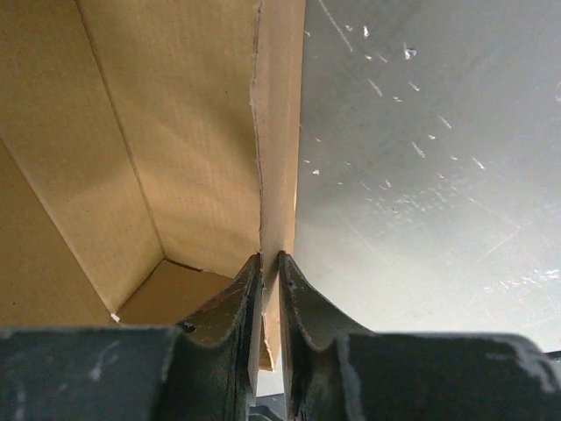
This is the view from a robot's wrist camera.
**Could you estimate how far the point at <126, 15> is from the camera?
[A] 6.2 centimetres
[B] 3.0 centimetres
[C] 1.5 centimetres
[D] 12.6 centimetres**
[D]

**depth check: the point at <188, 202> beyond the point at <422, 189>?
[A] No
[B] Yes**
[B]

**Can you measure the point at <78, 297> to the point at <126, 15>?
[A] 45.8 centimetres
[B] 24.1 centimetres
[C] 6.7 centimetres
[D] 12.7 centimetres**
[D]

